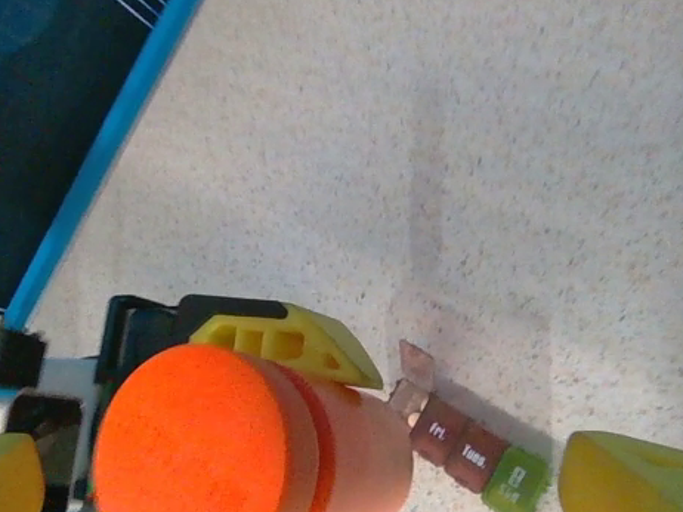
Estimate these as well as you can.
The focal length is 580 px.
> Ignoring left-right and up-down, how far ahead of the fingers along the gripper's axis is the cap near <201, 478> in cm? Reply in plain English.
Still 1.9 centimetres.
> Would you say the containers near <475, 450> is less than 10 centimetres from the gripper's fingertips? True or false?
false
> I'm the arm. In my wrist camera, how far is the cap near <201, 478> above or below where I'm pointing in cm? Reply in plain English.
Target offset 2.5 centimetres down.
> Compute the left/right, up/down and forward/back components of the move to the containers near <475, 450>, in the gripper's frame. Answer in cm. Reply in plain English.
It's 11.7 centimetres right, 21.0 centimetres down and 20.8 centimetres forward.
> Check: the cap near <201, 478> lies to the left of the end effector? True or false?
true
